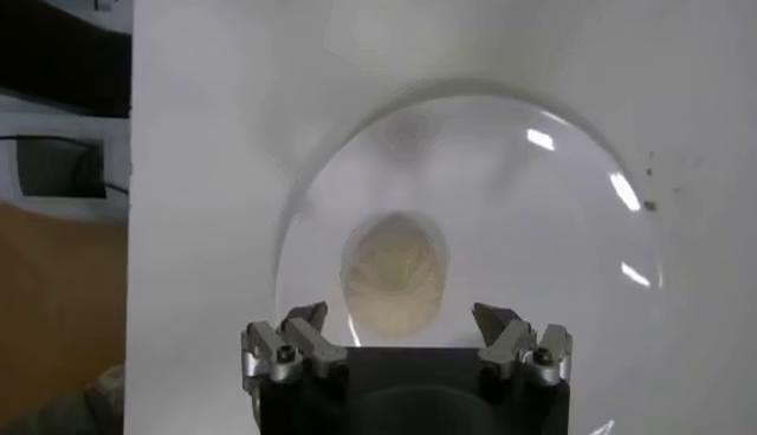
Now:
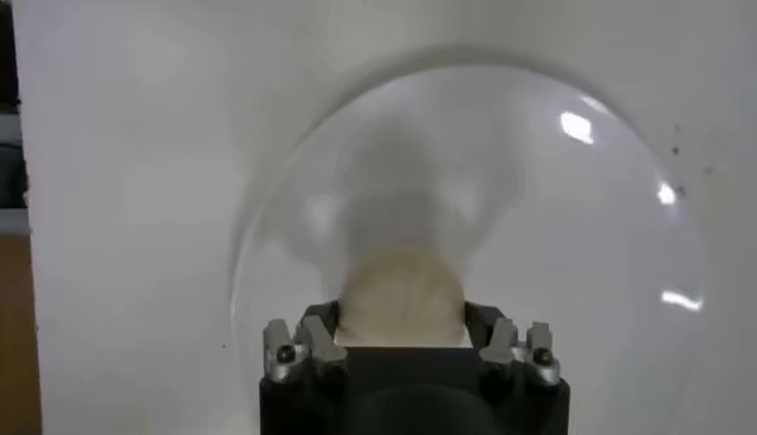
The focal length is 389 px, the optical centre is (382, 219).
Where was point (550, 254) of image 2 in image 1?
[536, 251]
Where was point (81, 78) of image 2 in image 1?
[175, 91]
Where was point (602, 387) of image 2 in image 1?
[575, 366]
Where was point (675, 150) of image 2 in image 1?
[649, 172]
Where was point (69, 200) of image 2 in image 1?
[158, 183]
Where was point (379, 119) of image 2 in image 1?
[401, 134]
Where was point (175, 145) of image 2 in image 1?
[241, 146]
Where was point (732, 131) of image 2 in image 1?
[697, 159]
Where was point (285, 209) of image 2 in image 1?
[324, 200]
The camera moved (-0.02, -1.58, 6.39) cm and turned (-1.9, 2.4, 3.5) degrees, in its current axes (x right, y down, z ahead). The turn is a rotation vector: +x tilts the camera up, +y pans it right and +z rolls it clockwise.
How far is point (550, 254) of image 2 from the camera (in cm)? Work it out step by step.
Match in image 1: (536, 251)
Lens distortion: small
With the camera's turn undone = (536, 251) rotated by (1.9, -2.4, -3.5) degrees = (518, 229)
Disparity in x = 518 - 550 = -32 px
Pixels from centre = 518 - 382 = 136 px
Depth = (focal length * move right - pixels from centre * move ahead) / disparity = (389 * (-0.02) - 136 * 6.39) / (-32) = (-7.78 - 869.04) / (-32) = -876.82 / (-32) = 27.4 cm
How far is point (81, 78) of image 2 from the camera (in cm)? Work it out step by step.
Match in image 1: (175, 91)
Lens distortion: small
With the camera's turn undone = (175, 91) rotated by (1.9, -2.4, -3.5) degrees = (143, 87)
Disparity in x = 143 - 81 = 62 px
Pixels from centre = 143 - 382 = -239 px
Depth = (focal length * move right - pixels from centre * move ahead) / disparity = (389 * (-0.02) - (-239) * 6.39) / 62 = (-7.78 - (-1527.21)) / 62 = 1519.43 / 62 = 24.5 cm
